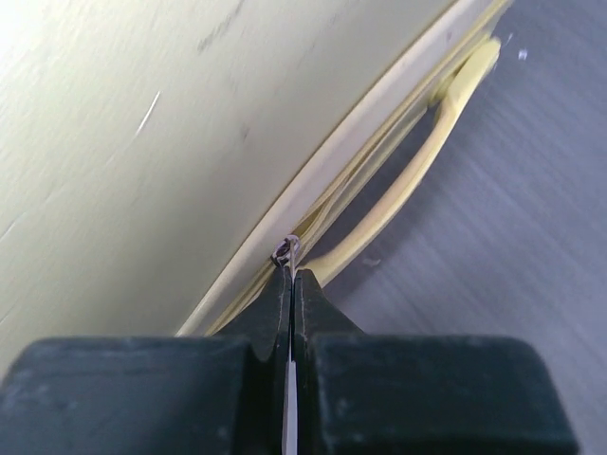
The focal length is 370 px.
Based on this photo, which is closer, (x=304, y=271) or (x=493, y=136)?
(x=304, y=271)

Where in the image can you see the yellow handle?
(427,152)

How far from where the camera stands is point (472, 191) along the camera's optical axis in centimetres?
27.2

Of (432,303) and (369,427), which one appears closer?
(369,427)

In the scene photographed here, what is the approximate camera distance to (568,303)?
24.5cm

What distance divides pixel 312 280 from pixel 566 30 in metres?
0.326

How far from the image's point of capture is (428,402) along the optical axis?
0.101ft

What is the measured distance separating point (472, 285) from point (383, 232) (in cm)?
7.0

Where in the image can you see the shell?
(142, 142)

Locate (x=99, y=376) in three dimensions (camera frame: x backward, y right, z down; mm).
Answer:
(-32, -17, 13)

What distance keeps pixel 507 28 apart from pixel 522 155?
0.377ft

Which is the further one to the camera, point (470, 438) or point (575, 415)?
point (575, 415)

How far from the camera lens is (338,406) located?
0.031m

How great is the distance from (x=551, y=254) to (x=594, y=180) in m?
0.065

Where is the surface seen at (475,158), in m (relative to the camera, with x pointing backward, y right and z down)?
(-0.278, 0.133, -0.055)

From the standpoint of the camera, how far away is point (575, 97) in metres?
0.282

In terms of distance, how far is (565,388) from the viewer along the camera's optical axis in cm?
23.3

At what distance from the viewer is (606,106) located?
27.8cm

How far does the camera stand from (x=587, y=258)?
0.825ft
